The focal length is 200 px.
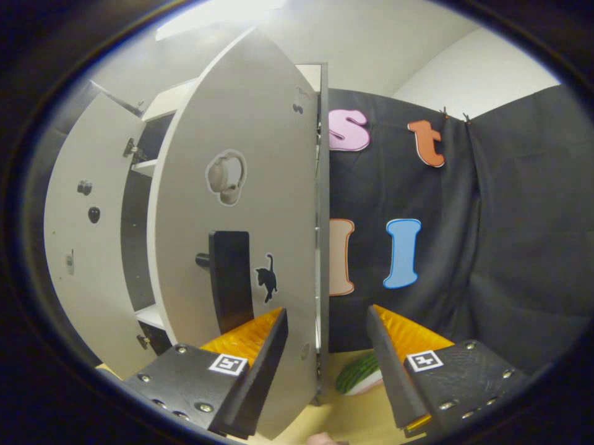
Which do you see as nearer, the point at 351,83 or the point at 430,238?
the point at 430,238

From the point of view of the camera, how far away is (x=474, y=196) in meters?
0.65

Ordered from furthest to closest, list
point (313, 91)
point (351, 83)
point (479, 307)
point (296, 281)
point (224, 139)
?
point (351, 83) → point (479, 307) → point (313, 91) → point (296, 281) → point (224, 139)

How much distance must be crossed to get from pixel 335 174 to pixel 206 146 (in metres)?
0.58

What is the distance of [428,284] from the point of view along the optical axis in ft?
2.20

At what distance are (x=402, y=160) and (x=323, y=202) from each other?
0.57 m

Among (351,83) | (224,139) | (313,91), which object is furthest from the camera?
(351,83)

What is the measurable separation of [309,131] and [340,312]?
0.70 meters

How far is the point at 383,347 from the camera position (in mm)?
85

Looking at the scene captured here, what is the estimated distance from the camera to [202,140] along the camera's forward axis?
14.7cm

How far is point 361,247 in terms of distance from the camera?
0.68m

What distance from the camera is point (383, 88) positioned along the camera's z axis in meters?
1.56

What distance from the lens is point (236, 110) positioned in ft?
0.58

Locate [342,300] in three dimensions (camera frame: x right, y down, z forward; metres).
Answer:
(0.166, 0.335, 0.685)

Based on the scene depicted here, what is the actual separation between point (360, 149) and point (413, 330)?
28.85 inches

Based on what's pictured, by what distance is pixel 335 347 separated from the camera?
69.9 centimetres

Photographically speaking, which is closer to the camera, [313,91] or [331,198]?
[313,91]

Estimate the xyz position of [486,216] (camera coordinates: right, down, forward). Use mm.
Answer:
(862, -43, 605)

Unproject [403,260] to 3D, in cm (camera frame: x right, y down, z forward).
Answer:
(41.1, 17.0, 68.1)

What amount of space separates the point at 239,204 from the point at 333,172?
55.2cm

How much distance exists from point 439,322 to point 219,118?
1.13 m

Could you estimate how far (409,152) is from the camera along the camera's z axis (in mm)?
683

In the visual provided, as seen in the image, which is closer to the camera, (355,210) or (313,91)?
(313,91)
